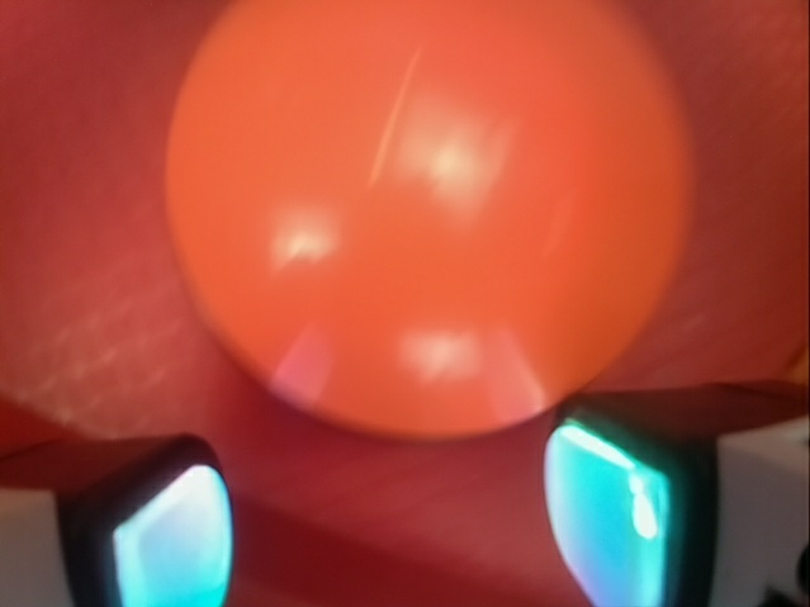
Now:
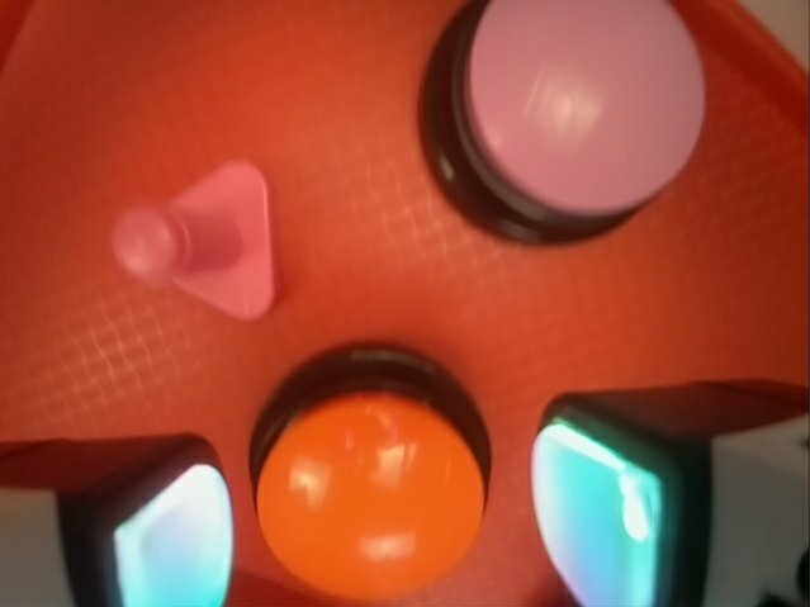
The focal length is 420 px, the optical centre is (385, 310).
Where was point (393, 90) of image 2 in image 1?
out of view
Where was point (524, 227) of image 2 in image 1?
out of view
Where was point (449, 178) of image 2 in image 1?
out of view
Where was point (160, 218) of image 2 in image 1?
moved
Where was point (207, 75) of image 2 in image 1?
out of view
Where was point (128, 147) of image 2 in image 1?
out of view
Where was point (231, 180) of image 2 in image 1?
out of view
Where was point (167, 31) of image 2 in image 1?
out of view
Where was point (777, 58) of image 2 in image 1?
out of view
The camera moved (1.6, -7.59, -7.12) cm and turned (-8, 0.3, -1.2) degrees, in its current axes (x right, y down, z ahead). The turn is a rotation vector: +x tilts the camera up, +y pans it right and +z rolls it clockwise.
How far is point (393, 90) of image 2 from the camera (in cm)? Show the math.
In image 1: out of view, so can't triangulate
Depth by eye ≈ 13.3 cm
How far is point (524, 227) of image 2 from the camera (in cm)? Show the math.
In image 1: out of view, so can't triangulate
Depth by eye ≈ 12.8 cm
